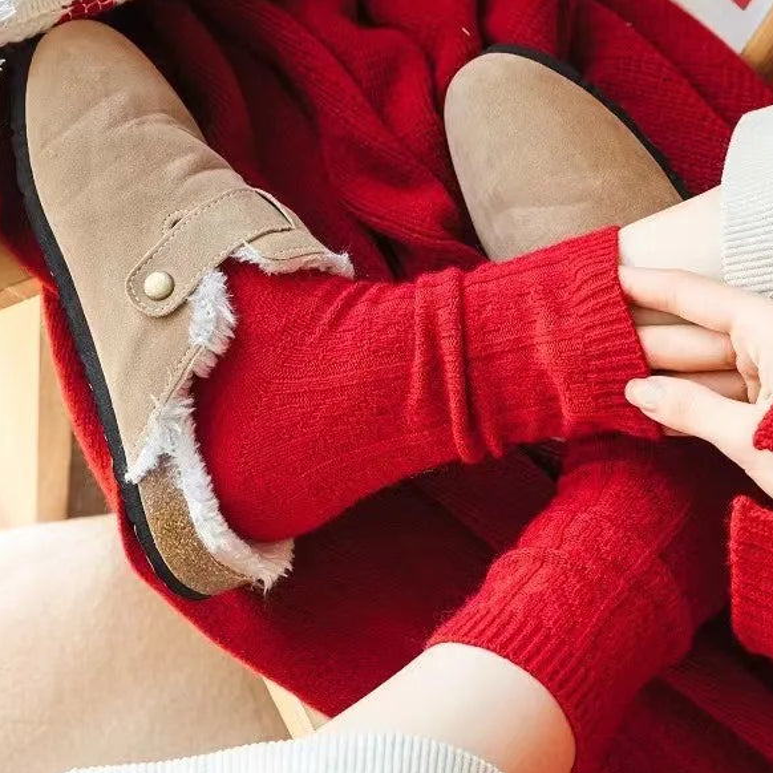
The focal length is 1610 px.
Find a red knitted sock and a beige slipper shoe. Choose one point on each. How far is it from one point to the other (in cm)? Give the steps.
Red knitted sock: at (408, 376), depth ≈ 64.9 cm
Beige slipper shoe: at (145, 276), depth ≈ 67.5 cm
Offset in the image plane ≈ 11.7 cm
Depth offset = 67.5 - 64.9 = 2.6 cm
Straight-line distance = √(offset in the image plane² + depth offset²) = √(11.7² + 2.6²) = 12.0 cm
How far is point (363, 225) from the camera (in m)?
0.795
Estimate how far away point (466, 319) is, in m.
0.650
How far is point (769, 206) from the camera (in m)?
0.616
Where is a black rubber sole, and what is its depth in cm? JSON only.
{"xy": [79, 319], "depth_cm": 70.6}
